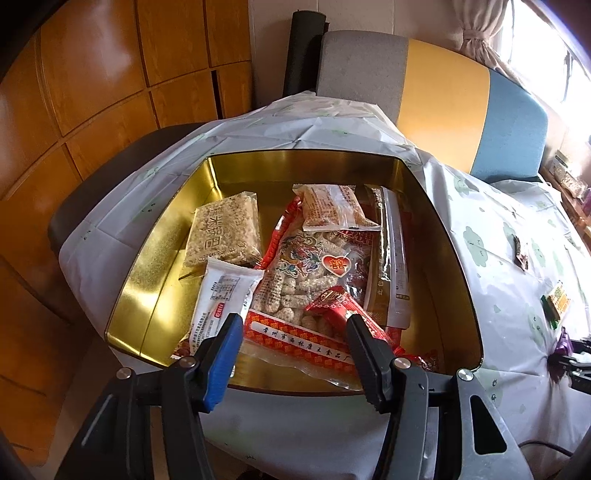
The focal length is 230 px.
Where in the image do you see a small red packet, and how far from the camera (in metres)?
(343, 308), 0.157 metres

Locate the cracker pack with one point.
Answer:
(556, 302)

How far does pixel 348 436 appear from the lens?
0.409 feet

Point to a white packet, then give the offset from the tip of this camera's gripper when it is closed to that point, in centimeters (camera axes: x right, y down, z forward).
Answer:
(221, 295), offset (-5.6, -0.6, 3.9)

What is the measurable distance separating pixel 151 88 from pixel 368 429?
106.4 cm

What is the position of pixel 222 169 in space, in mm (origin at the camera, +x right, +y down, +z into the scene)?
(-103, -128, 300)

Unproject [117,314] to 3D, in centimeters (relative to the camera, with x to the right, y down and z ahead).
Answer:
(-14.1, 4.5, 13.8)

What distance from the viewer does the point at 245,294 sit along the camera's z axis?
168mm

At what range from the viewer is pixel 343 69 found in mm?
700

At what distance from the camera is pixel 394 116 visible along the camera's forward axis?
73.8cm

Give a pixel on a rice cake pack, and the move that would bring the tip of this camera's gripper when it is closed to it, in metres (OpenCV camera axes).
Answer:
(223, 232), offset (-0.068, -0.060, 0.084)

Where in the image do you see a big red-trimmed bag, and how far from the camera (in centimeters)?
[314,273], 19.3 centimeters

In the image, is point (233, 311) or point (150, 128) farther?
point (150, 128)

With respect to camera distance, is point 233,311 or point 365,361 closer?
point 365,361

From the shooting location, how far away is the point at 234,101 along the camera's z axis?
1011mm

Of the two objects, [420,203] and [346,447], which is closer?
[346,447]

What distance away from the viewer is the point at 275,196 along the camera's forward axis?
29.0 cm

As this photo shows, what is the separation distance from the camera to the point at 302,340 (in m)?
0.16

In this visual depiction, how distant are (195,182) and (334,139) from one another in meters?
0.29

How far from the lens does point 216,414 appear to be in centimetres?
13.8

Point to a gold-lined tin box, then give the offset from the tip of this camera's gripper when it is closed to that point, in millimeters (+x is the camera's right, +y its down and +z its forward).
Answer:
(155, 295), offset (-138, 3, 65)

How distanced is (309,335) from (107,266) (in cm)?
27.6
